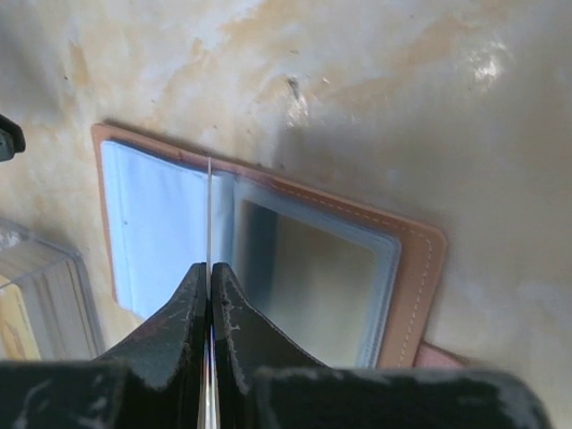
Give the depth of the point at (x=165, y=110) relative to the camera. Answer in a sentence.

The distance from the camera to the point at (x=165, y=110) is 7.2 inches.

Camera distance of the point at (x=0, y=58)? Answer in a sentence.

The point at (x=0, y=58) has a depth from the camera of 9.6 inches.

Does the point at (x=105, y=169) appear closer to the camera than the point at (x=298, y=299) in this picture?

No

How much more depth does the point at (x=411, y=91) have than the point at (x=153, y=351)? Answer in a sentence.

Depth-wise, the point at (x=411, y=91) exceeds the point at (x=153, y=351) by 2.1 inches.

Depth to the point at (x=408, y=213), please. Answer in a sentence.

The image puts the point at (x=408, y=213) at a depth of 5.6 inches.

Find the distance between the point at (x=153, y=351) and the point at (x=411, y=91). Reply in plain English.

Straight-line distance, the point at (x=153, y=351) to the point at (x=411, y=91): 3.7 inches.

